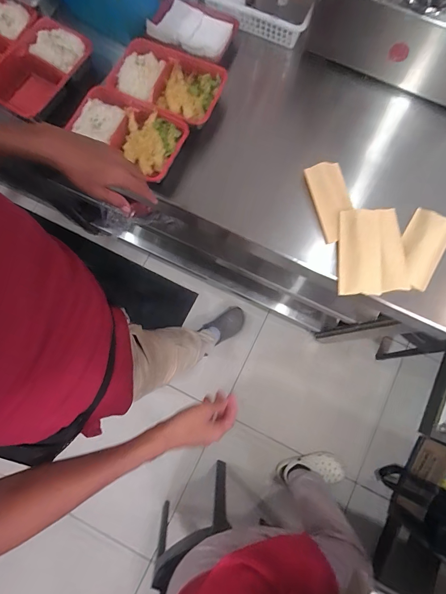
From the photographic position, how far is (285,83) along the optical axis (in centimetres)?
72.2

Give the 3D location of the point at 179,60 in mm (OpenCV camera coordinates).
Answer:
(-90, -490, 642)

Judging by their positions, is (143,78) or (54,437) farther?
(143,78)

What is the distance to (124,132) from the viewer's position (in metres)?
0.608

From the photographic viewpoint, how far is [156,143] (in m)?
0.591

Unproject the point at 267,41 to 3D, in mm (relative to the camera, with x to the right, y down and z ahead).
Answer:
(101, -574, 698)

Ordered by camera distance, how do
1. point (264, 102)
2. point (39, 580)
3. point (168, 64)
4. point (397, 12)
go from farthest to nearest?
point (39, 580) → point (264, 102) → point (168, 64) → point (397, 12)

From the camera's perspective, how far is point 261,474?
47.94 inches

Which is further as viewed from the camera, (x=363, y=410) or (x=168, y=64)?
(x=363, y=410)

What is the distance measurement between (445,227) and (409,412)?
0.970 metres

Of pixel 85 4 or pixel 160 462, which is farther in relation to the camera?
pixel 160 462

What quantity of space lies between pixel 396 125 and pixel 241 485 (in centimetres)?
129.2

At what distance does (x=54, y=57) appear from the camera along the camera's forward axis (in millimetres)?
640

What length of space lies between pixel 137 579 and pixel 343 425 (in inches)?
37.91

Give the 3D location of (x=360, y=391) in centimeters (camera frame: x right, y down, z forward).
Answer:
(57.8, 39.6, 130.8)

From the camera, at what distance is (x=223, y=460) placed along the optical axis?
1.238 meters

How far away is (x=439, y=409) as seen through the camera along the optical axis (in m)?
1.210

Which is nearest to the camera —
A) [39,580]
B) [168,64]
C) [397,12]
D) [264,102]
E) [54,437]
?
[54,437]

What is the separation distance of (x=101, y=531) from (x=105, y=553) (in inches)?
2.98

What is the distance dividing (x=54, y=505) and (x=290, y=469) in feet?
3.410

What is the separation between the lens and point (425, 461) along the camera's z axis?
1136mm

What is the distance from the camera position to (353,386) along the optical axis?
131.8 cm

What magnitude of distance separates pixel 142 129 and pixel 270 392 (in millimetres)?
1049
